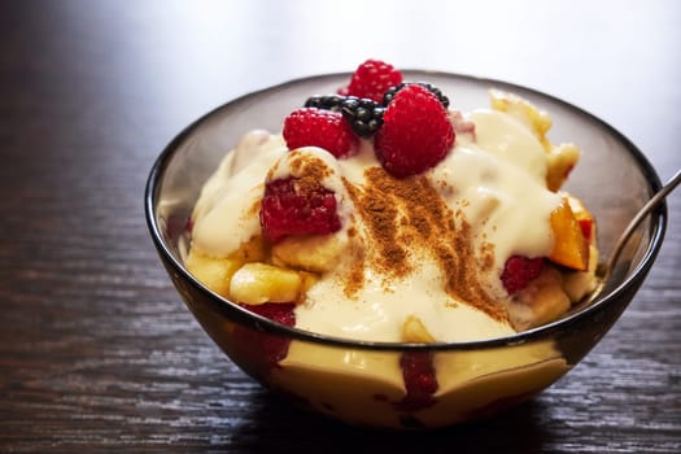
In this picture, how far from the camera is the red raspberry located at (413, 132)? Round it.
0.32m
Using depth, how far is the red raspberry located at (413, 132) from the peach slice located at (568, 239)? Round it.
0.05m
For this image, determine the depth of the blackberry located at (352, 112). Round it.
0.33m
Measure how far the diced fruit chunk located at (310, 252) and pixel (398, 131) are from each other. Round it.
0.04m
